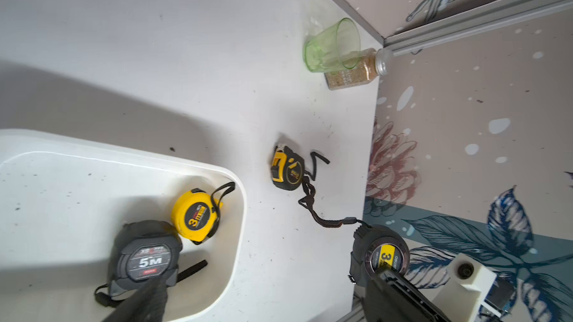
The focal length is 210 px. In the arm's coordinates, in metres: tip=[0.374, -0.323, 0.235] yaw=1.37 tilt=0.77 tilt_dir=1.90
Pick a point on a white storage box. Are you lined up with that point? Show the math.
White storage box: at (55, 191)
Where the gripper would land if lowered straight down: (152, 193)
Error right in the picture: about -0.086 m
Error up in the picture: about 0.015 m
Picture right, in the arm's axes = (cos(yaw), sin(yaw)) = (cos(1.37), sin(1.37)) = (0.199, 0.980)
Picture up, in the arm's axes = (-sin(yaw), cos(yaw)) = (-0.980, 0.199)
Move = error right * picture right + error up * picture up = -0.086 * (0.199, 0.980) + 0.015 * (-0.980, 0.199) = (-0.032, -0.081) m
Target = tip + move = (0.374, -0.323) + (-0.032, -0.081) = (0.342, -0.404) m
Distance to move = sqrt((-0.032)^2 + (-0.081)^2) = 0.087 m
Lined up (within 0.02 m)? 0.087 >= 0.02, so no
